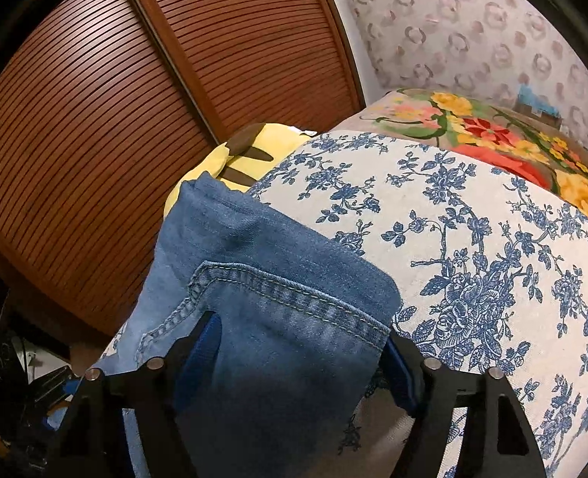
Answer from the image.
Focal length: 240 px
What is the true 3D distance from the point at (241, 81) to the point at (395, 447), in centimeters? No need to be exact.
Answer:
about 74 centimeters
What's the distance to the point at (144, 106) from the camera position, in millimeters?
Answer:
about 439 millimeters
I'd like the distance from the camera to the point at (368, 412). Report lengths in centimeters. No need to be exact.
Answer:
about 8 centimeters
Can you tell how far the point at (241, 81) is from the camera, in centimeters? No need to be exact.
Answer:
about 56 centimeters
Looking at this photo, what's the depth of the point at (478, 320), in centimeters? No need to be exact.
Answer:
about 9 centimeters
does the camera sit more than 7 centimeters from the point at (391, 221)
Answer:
yes
